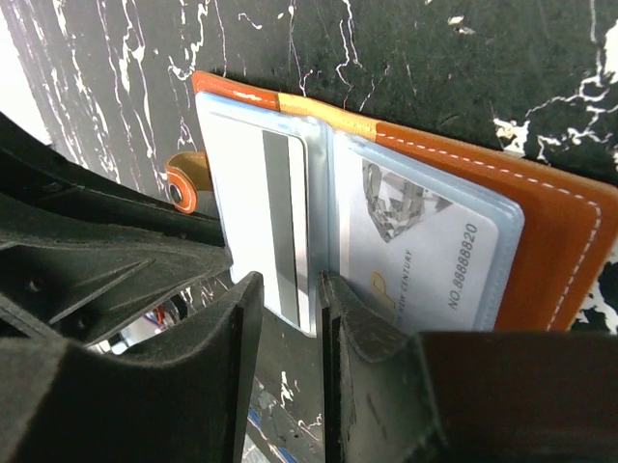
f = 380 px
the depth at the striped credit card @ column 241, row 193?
About 6 in.
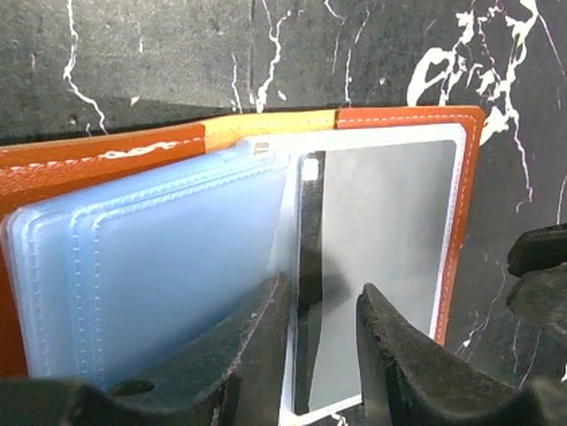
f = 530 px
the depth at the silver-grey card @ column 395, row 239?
About 7 in.
